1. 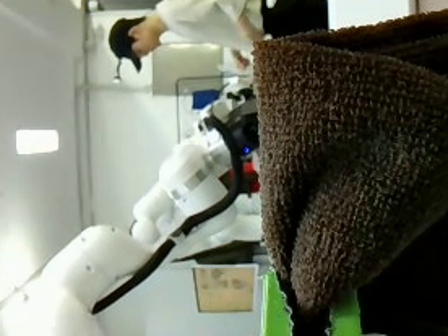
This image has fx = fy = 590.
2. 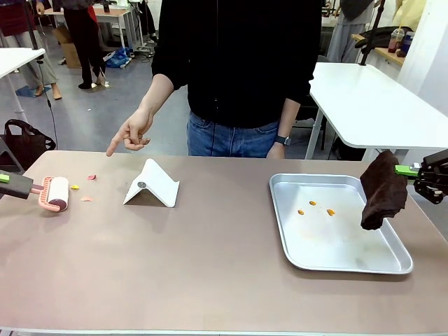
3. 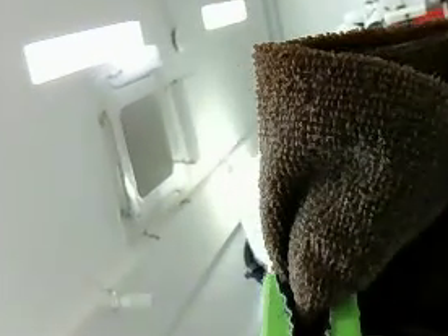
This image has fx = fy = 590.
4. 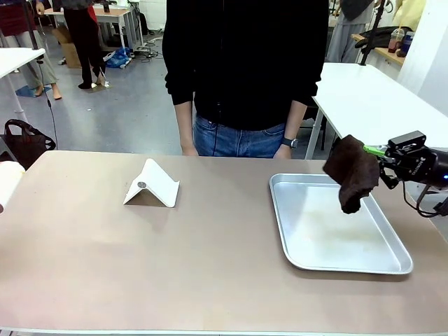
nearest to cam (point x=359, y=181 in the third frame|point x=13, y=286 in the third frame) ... Point x=359, y=181 in the third frame.
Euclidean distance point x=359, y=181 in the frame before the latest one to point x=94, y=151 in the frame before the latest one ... 2.80m.
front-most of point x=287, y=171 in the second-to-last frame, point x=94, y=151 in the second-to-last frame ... Point x=287, y=171 in the second-to-last frame.
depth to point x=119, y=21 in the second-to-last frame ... 3.17m.
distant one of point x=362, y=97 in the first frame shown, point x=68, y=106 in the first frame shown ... Point x=68, y=106 in the first frame shown.
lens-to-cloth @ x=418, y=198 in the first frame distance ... 0.11m.
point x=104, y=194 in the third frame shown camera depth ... 2.87m.
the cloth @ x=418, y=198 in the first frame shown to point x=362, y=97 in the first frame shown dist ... 0.02m.
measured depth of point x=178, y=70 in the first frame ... 6.18m.
